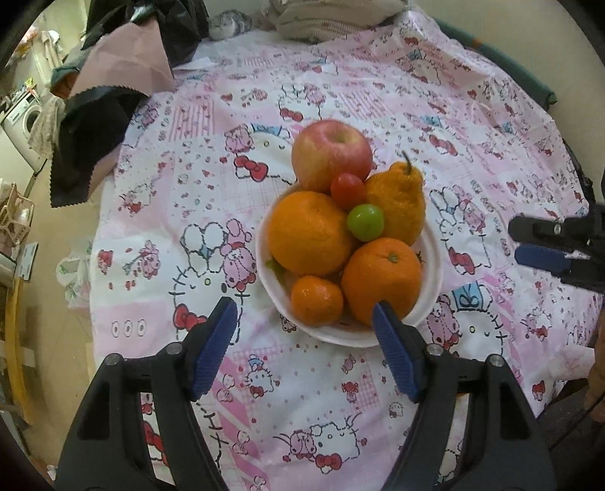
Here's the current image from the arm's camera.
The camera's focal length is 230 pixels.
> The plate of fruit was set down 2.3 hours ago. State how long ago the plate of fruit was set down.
The plate of fruit was set down 2.3 hours ago.
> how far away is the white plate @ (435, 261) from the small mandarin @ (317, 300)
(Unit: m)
0.14
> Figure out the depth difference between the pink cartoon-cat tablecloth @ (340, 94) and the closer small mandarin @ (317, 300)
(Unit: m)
0.23
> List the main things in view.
Apple, orange citrus fruits, small red and green round fruits, white plate, cartoon-print cloth, dark bags, gripper fingers
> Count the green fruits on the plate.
One green fruit.
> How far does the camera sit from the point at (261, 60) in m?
0.52
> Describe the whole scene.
A white plate of mixed fruit sits on a pink and white cloth printed with cartoon cats. Dark gripper fingers with blue pads reach in from the bottom, and another dark gripper part shows at the right. Bags and a folded cloth lie toward the back, with a cluttered room visible on the left.
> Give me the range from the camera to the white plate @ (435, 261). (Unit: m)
0.23
